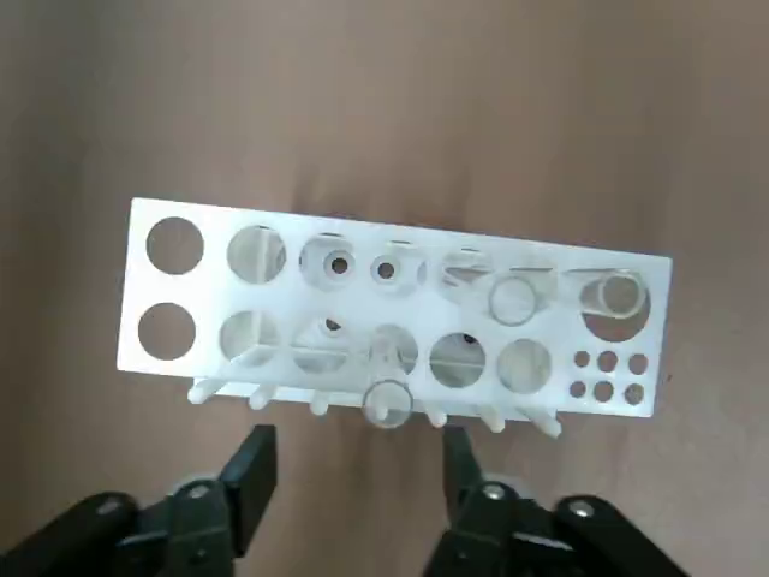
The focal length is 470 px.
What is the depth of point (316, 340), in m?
0.191
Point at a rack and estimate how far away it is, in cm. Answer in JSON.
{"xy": [392, 319], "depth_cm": 18.9}
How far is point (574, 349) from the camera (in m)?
0.193
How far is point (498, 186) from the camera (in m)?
0.279
